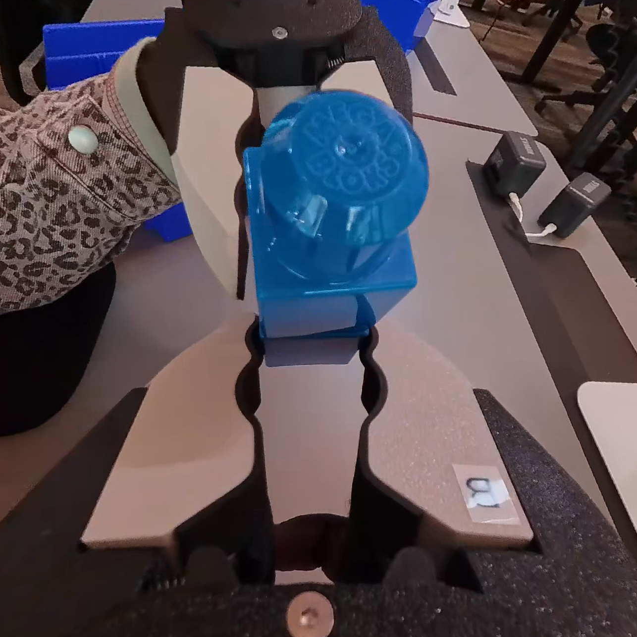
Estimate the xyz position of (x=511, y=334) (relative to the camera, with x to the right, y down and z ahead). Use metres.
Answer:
(0.209, 0.019, 0.432)

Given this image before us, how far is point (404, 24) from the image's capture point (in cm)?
74.0

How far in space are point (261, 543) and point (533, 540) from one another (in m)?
0.230

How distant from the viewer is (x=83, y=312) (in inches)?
12.70

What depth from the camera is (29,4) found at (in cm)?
86.0

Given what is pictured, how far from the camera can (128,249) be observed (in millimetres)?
387

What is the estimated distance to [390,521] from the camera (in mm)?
68

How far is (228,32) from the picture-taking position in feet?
0.534

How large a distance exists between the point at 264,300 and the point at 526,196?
0.644 metres

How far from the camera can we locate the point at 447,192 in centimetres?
56.6

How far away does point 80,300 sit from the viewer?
1.076 ft

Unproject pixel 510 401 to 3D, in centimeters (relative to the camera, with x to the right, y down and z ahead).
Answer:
(18.4, 8.1, 37.9)

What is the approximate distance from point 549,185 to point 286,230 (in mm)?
711

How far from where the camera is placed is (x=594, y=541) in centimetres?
6.1

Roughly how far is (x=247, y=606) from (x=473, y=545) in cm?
3.6

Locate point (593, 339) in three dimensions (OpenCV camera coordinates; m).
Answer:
(0.314, 0.026, 0.456)
